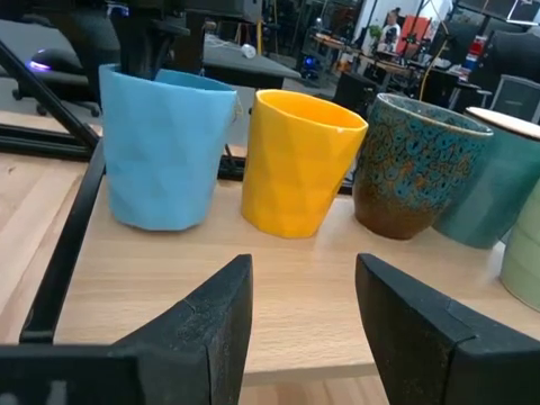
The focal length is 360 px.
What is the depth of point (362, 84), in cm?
388.5
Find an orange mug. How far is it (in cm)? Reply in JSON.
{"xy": [299, 163], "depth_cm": 26.1}
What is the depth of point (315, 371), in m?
0.196
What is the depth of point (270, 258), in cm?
26.4
